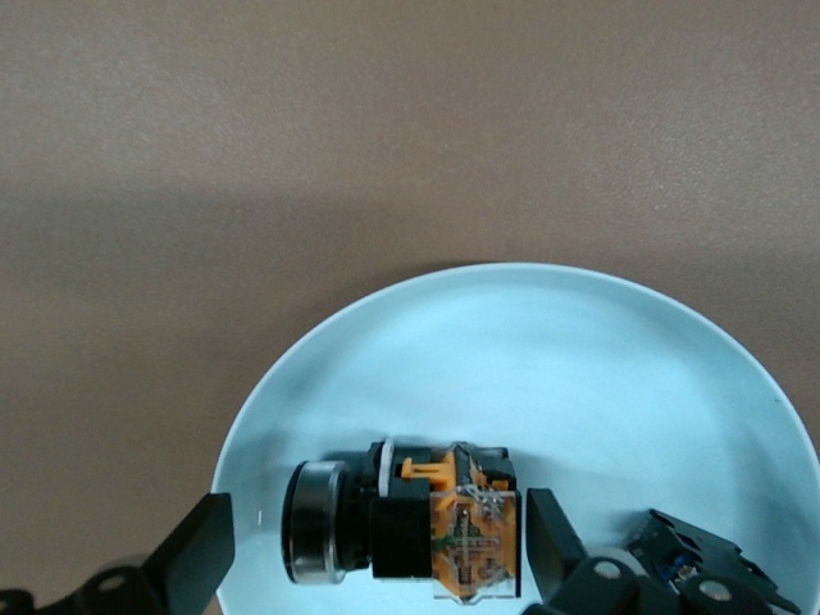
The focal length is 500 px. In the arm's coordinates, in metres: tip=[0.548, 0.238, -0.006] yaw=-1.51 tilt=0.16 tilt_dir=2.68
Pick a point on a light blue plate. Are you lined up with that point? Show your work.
Light blue plate: pixel (628, 406)
Going straight down, the gripper lands at: (382, 500)
Gap right in the image ≈ 0.078 m
Gap up in the image ≈ 0.032 m
Image right, in the arm's axes = (cos(yaw), sin(yaw)) = (cos(-1.51), sin(-1.51)) = (0.061, -0.998)
Image up, in the arm's axes = (-sin(yaw), cos(yaw)) = (0.998, 0.061)
Move = gap right · image right + gap up · image up = 0.078 · (0.061, -0.998) + 0.032 · (0.998, 0.061) = (0.037, -0.076) m
Target = tip + move = (0.548, 0.238) + (0.037, -0.076) = (0.585, 0.162) m
Distance to move = √(0.037² + (-0.076)²) = 0.085 m
Lined up (within 0.02 m)? 0.085 ≥ 0.02, so no
